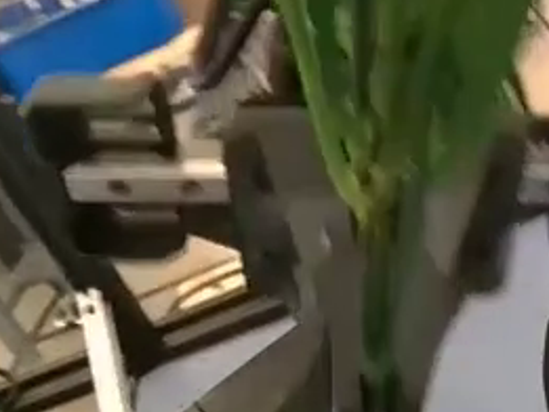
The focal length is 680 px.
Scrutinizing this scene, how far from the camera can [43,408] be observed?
2.471 feet

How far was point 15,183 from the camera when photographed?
0.642m

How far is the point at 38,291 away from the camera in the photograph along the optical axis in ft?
10.079

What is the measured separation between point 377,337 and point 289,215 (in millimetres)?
49

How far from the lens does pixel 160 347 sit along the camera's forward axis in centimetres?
71.6

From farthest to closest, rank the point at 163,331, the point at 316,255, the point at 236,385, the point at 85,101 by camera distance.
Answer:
1. the point at 163,331
2. the point at 85,101
3. the point at 316,255
4. the point at 236,385

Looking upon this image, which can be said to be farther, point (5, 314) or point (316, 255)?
point (5, 314)

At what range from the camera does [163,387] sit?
2.200 feet

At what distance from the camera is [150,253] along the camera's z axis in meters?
0.218

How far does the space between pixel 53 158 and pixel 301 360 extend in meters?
0.134

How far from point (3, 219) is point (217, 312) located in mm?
2675

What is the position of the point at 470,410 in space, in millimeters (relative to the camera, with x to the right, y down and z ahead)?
(136, 143, 453)

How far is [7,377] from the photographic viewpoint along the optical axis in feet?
2.661

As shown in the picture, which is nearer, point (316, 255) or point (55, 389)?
point (316, 255)

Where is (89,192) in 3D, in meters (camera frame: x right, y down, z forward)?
(-0.052, -0.004, 0.207)

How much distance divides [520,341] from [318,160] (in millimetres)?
382

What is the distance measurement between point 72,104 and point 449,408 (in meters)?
0.366

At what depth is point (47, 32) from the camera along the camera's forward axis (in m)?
2.192

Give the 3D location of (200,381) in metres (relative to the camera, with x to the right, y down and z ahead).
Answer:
(-0.067, 0.166, 0.650)

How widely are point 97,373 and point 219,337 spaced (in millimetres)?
121

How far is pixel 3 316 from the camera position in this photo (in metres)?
2.774

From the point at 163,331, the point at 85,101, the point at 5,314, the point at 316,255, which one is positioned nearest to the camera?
the point at 316,255

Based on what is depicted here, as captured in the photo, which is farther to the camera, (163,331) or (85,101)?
(163,331)
